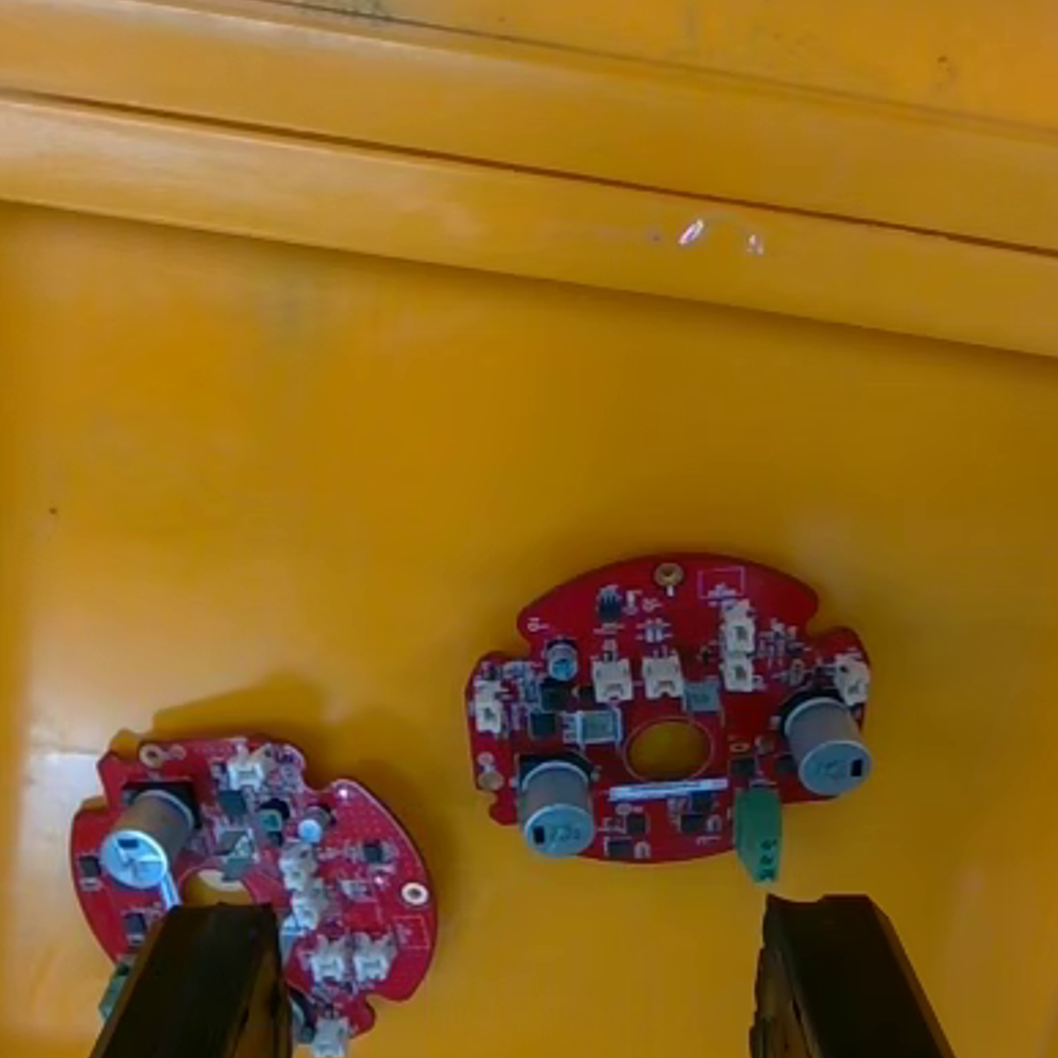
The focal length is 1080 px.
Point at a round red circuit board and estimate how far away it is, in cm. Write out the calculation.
Position in the image: (351, 900)
Opposite edges: (98, 802), (429, 959)
Size in the image = √((429 − 98)² + (959 − 802)²) = 366 px
True size ≈ 8.9 cm
Distance from the camera = focal length × true size ÷ size in the image = 1080 × 8.9 ÷ 366 = 26.3 cm
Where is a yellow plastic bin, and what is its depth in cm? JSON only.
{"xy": [323, 146], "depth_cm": 15.5}
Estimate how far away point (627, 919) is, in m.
0.277
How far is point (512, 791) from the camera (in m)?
0.255
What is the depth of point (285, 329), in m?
0.227
